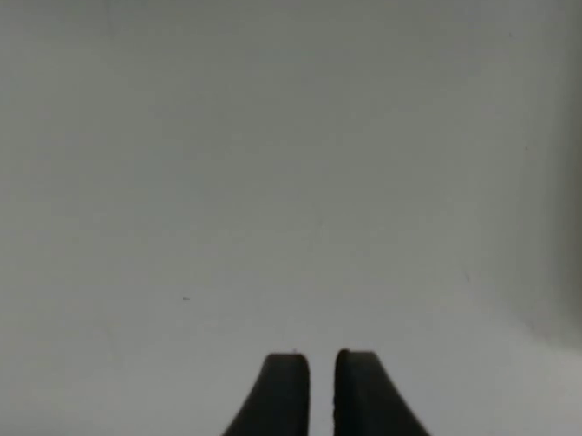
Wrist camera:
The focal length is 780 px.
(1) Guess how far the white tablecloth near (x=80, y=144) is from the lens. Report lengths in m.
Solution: 0.184m
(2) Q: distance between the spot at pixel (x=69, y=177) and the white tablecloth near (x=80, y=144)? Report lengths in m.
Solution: 0.008m
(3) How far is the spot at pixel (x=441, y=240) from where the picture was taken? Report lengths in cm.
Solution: 22.0cm
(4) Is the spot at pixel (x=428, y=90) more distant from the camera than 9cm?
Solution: yes
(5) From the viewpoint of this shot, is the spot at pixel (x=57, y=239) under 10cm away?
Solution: no
